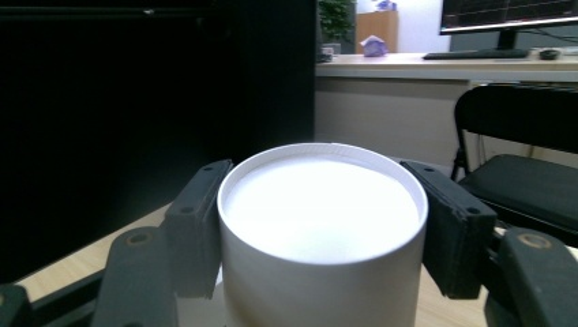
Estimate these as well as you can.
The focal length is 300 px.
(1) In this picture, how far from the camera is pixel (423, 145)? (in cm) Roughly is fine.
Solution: About 150cm
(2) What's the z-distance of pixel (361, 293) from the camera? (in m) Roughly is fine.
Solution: About 0.07m
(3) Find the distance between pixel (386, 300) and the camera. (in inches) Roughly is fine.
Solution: About 3in
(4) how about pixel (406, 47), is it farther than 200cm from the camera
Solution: Yes
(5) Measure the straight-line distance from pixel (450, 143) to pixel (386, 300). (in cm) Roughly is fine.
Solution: About 156cm
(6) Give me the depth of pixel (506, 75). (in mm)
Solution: About 1177mm
